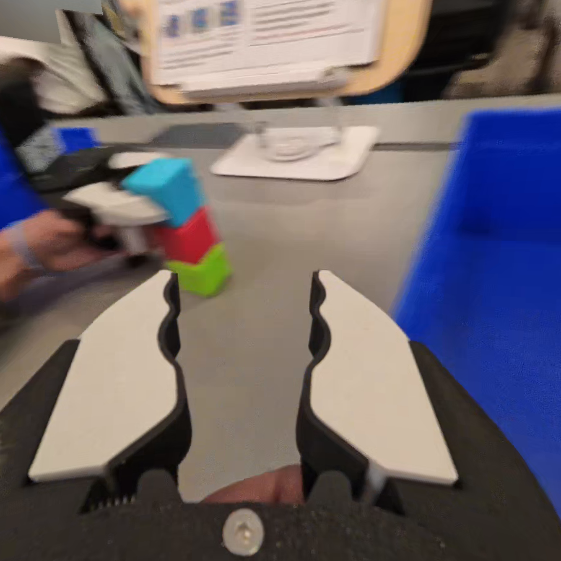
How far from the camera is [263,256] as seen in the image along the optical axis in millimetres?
373

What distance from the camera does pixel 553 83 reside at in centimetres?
214.7

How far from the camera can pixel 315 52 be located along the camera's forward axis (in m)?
0.373

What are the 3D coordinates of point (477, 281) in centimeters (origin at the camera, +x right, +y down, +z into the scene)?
(16.3, 0.3, 30.2)

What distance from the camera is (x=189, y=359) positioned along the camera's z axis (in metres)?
0.282

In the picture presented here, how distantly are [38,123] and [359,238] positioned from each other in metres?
0.320

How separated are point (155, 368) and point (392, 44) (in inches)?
15.39

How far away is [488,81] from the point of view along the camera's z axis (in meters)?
2.537

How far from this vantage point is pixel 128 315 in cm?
9.5

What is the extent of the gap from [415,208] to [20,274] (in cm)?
42.9

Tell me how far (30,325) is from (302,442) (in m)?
0.388

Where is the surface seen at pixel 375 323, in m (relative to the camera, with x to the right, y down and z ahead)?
(0.027, 0.013, 0.100)

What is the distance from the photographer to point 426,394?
0.078 metres

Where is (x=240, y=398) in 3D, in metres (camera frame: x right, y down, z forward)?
(-0.031, 0.091, 0.249)

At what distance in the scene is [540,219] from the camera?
0.325 metres

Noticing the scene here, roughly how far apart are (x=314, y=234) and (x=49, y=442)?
13.68 inches

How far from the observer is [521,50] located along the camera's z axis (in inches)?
112.80

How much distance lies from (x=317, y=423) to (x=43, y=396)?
60mm
